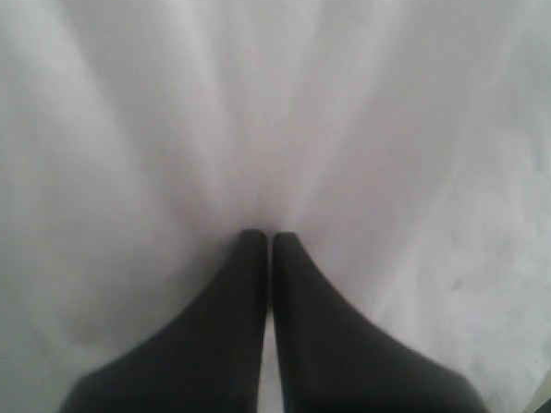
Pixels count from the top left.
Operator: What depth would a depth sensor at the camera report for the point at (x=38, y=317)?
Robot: About 4.5 inches
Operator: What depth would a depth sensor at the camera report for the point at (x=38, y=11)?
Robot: About 3.4 inches
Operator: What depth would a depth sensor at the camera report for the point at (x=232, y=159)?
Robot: About 4.7 inches
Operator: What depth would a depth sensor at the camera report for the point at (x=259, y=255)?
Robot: About 4.8 inches
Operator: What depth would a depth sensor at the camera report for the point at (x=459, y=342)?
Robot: About 7.2 inches
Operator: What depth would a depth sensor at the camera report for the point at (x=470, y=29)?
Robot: About 5.0 inches
